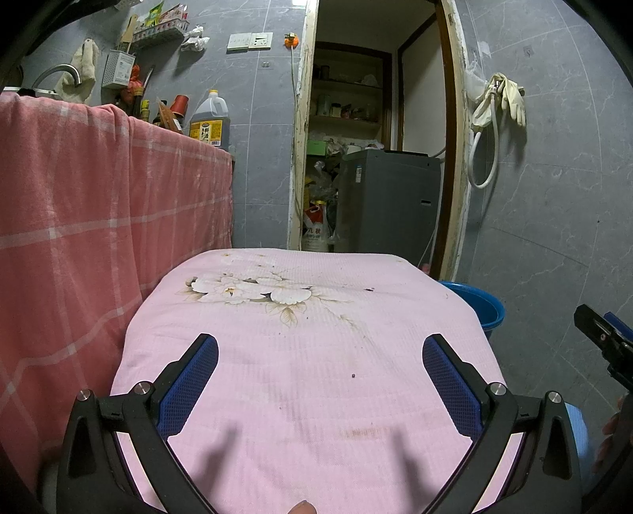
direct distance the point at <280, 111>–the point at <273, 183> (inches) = 10.6
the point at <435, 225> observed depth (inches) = 52.5
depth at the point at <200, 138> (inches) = 25.6
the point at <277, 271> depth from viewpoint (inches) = 16.0
